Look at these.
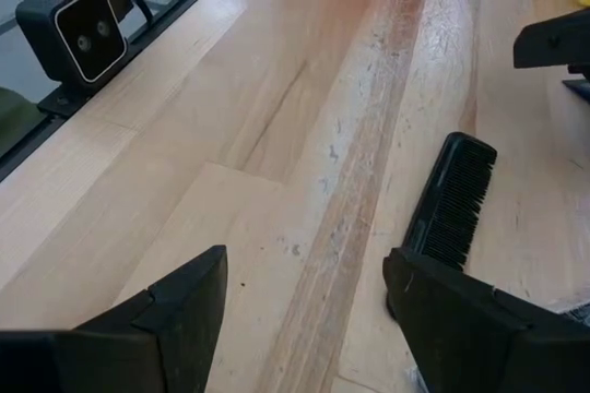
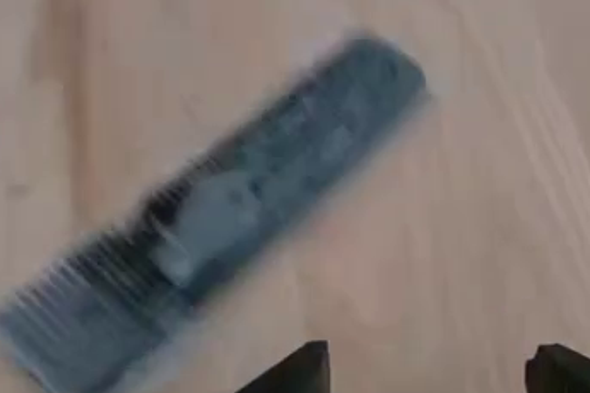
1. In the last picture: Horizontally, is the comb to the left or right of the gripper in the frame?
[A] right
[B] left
[B] left
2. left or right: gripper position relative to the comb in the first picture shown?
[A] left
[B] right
[A] left
